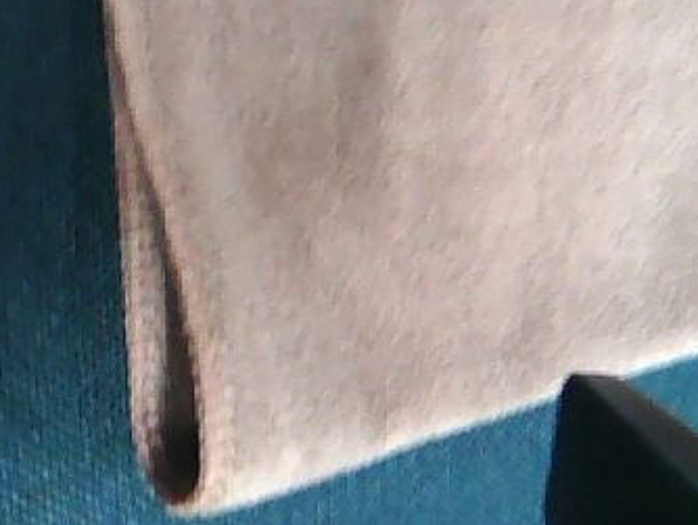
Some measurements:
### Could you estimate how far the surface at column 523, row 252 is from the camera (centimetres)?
19.6 cm

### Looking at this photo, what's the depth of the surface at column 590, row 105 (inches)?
7.7 in

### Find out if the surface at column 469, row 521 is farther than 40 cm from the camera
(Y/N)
N

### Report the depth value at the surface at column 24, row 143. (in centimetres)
14.1 cm

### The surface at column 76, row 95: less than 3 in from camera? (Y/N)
N

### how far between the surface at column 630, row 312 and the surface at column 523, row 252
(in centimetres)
3.4 cm

